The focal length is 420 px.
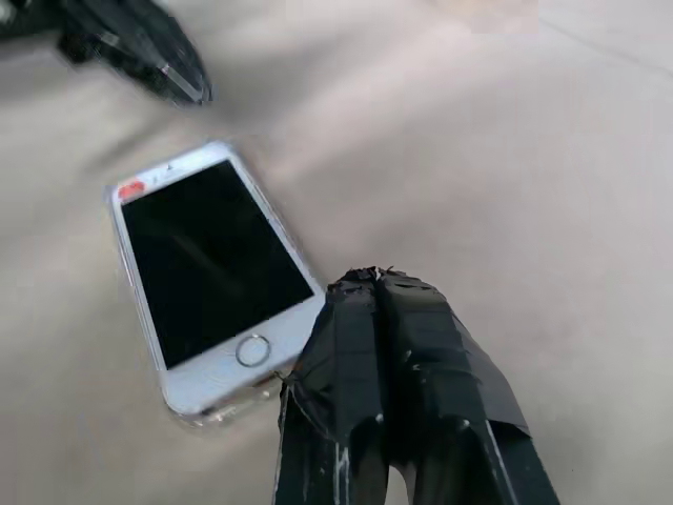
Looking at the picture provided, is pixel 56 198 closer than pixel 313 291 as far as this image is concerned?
No

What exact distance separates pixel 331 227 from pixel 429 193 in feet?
0.14

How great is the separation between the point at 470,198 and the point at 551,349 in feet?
0.22

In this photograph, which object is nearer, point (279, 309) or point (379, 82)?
point (279, 309)

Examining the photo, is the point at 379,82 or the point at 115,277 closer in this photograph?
the point at 115,277

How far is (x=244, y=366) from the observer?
13.3 cm

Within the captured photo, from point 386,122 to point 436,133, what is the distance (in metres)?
0.03

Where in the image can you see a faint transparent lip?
(216, 411)

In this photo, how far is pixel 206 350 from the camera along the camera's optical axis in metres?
0.14

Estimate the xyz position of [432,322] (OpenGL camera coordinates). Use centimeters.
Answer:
(1.7, -1.2, -6.9)

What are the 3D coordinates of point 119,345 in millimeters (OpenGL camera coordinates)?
(-75, -33, -147)

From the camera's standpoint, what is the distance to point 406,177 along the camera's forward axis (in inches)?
7.04

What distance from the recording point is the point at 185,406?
0.13 metres

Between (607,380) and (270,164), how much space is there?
5.98 inches

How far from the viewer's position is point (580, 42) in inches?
8.85

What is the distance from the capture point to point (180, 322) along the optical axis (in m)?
0.14

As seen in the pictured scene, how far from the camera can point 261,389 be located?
0.431ft

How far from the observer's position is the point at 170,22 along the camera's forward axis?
173 mm
